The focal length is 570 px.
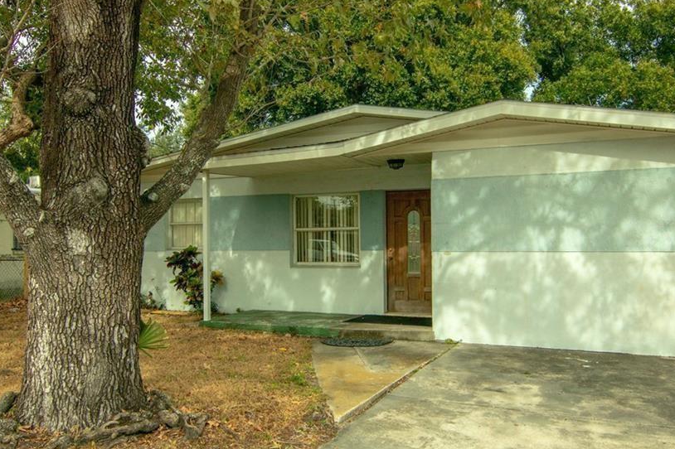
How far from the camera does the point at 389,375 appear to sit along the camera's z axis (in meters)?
6.13

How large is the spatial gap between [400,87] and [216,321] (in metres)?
11.0

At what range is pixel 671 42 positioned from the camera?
22892mm

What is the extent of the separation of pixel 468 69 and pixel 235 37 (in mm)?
14863

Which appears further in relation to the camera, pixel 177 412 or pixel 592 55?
pixel 592 55

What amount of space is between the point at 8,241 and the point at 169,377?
12.4 metres

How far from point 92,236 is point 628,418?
4.49 meters

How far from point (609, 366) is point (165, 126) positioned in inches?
325

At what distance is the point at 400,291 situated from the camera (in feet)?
31.9

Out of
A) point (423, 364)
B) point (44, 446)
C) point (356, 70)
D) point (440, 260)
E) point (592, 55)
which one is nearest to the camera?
point (44, 446)

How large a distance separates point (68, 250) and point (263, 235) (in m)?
6.80

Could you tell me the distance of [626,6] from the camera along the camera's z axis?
23.4 m

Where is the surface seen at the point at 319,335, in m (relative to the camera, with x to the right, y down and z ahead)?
(-0.27, 1.69, 8.60)

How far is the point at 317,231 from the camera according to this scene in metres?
10.4

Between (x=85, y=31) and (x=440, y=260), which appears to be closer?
(x=85, y=31)

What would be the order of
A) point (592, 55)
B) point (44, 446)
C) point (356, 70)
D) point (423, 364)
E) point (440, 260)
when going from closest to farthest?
point (44, 446)
point (423, 364)
point (440, 260)
point (356, 70)
point (592, 55)

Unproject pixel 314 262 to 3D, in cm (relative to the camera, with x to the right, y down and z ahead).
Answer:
(-41, 69, 1043)

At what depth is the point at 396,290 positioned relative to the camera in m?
9.75

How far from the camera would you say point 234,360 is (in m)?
6.91

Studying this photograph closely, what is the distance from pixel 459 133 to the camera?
7.80m

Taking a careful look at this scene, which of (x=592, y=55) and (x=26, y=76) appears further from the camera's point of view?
(x=592, y=55)

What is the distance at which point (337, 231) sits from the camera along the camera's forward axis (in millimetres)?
10239

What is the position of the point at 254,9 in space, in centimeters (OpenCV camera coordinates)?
(-80, -209, 564)
